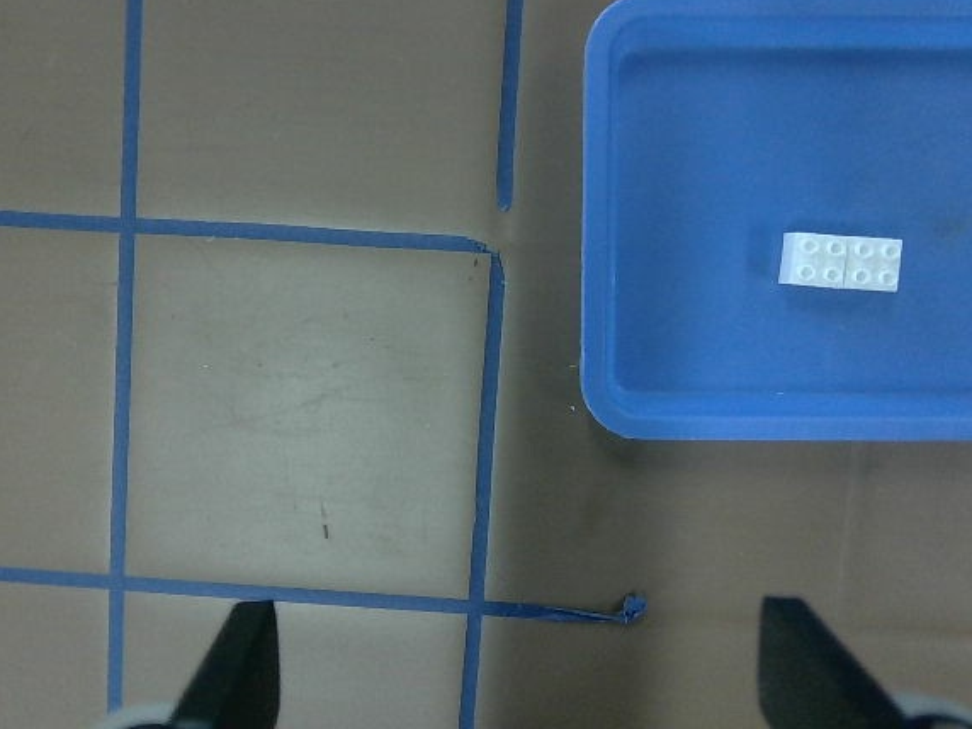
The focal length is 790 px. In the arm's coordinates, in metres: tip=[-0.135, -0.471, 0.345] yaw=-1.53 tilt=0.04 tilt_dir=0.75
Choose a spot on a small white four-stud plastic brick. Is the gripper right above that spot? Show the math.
Small white four-stud plastic brick: at (818, 260)
Spot straight below the gripper: (495, 371)
Error right in the image ≈ 0.196 m
Error up in the image ≈ 0.071 m
Image right, in the arm's axes = (cos(yaw), sin(yaw)) = (cos(-1.53), sin(-1.53)) = (0.041, -0.999)
Image up, in the arm's axes = (-sin(yaw), cos(yaw)) = (0.999, 0.041)
Move = error right * image right + error up * image up = 0.196 * (0.041, -0.999) + 0.071 * (0.999, 0.041) = (0.079, -0.193) m
Goal = tip + move = (-0.135, -0.471) + (0.079, -0.193) = (-0.056, -0.664) m
Length of the move = sqrt(0.079^2 + (-0.193)^2) = 0.209 m
Lined up (within 0.02 m)? 0.209 >= 0.02, so no
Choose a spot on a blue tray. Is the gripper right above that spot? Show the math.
Blue tray: at (753, 116)
Spot straight below the gripper: (495, 371)
Error right in the image ≈ 0.162 m
Error up in the image ≈ 0.162 m
Image right, in the arm's axes = (cos(yaw), sin(yaw)) = (cos(-1.53), sin(-1.53)) = (0.041, -0.999)
Image up, in the arm's axes = (-sin(yaw), cos(yaw)) = (0.999, 0.041)
Move = error right * image right + error up * image up = 0.162 * (0.041, -0.999) + 0.162 * (0.999, 0.041) = (0.168, -0.155) m
Goal = tip + move = (-0.135, -0.471) + (0.168, -0.155) = (0.033, -0.626) m
Length of the move = sqrt(0.168^2 + (-0.155)^2) = 0.229 m
Lined up (within 0.02 m)? 0.229 >= 0.02, so no
